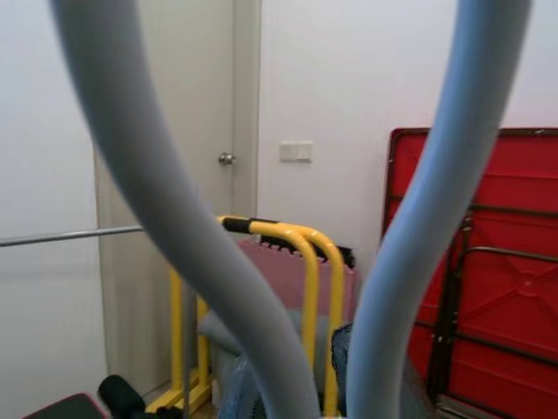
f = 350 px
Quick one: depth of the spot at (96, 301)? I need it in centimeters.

Roughly 105.5 cm.

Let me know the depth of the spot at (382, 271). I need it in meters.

Roughly 0.084 m.

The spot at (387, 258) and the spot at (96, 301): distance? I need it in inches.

Roughly 46.0 in.

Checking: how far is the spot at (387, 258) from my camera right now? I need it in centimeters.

Roughly 8.3 cm.

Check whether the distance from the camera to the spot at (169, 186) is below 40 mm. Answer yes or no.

No.

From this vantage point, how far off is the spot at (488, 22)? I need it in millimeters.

Roughly 67 mm.

